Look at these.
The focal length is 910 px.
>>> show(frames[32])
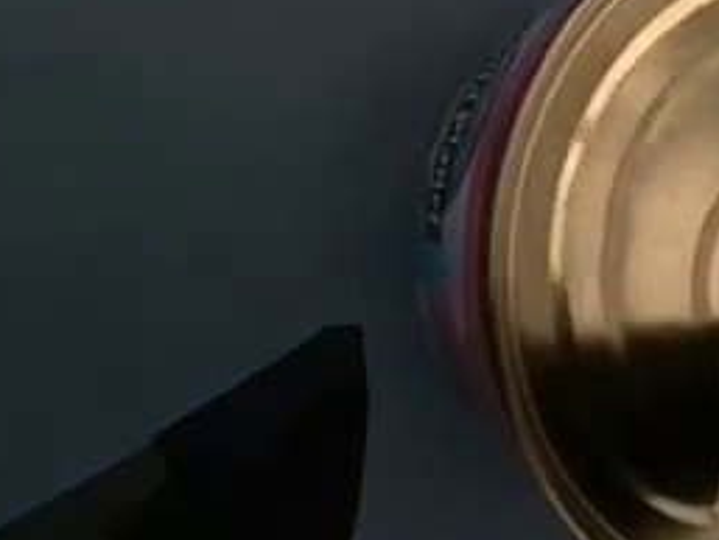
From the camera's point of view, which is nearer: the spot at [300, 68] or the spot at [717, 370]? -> The spot at [717, 370].
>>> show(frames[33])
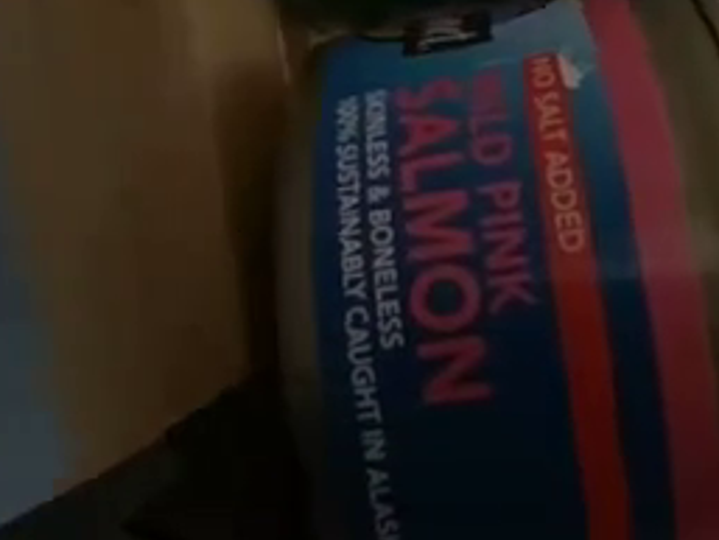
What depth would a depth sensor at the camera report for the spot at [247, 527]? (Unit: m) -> 0.072 metres.
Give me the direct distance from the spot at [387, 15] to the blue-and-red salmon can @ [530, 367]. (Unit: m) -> 0.062 metres.
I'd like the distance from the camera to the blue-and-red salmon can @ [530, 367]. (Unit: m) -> 0.075 metres.
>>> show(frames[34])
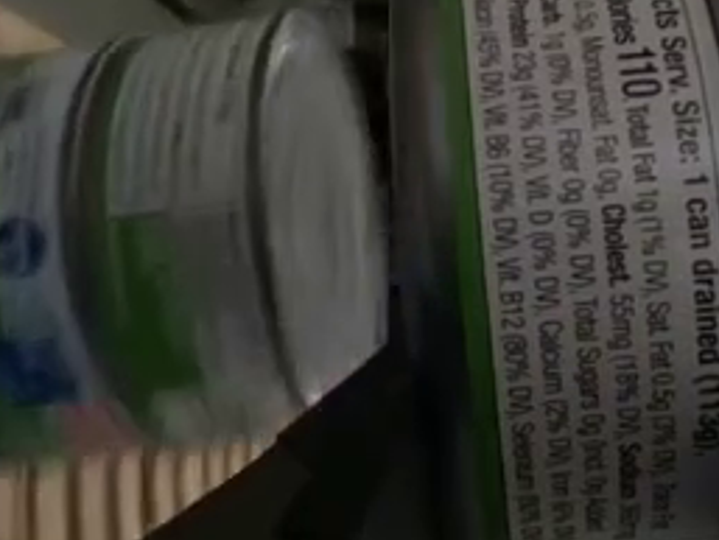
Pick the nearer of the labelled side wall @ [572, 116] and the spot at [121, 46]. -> The labelled side wall @ [572, 116].
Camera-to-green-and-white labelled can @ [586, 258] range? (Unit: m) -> 0.081 metres.
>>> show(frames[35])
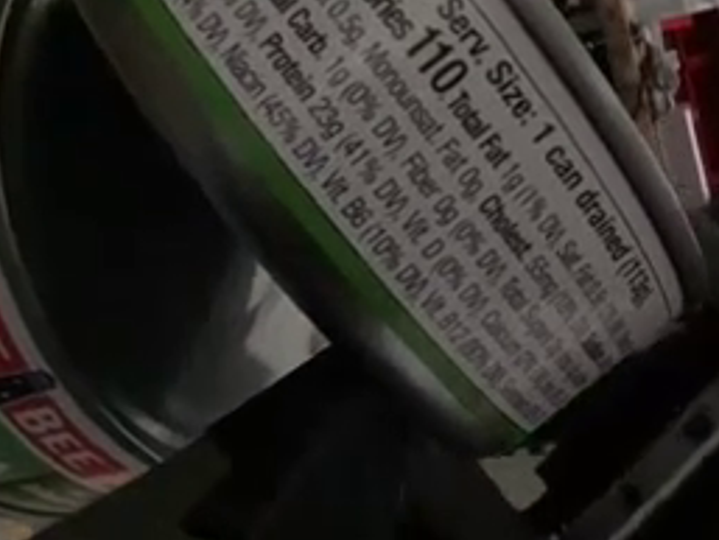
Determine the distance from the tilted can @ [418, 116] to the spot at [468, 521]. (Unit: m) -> 0.077 metres.
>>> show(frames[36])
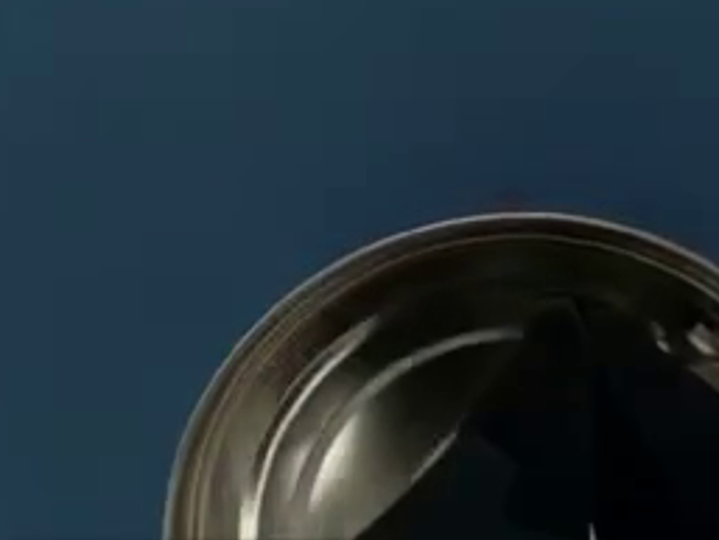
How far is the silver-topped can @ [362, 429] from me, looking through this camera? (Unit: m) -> 0.137 metres.
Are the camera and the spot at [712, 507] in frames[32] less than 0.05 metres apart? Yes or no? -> No.
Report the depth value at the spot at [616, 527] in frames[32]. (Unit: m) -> 0.097 metres.
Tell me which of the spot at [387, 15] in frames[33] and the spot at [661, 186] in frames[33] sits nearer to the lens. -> The spot at [661, 186] in frames[33].
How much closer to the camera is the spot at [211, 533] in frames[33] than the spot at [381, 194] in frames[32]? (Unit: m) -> 0.069 metres.
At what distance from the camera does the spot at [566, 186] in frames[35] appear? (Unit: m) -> 0.084 metres.
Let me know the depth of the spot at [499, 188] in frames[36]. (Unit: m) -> 0.135 metres.
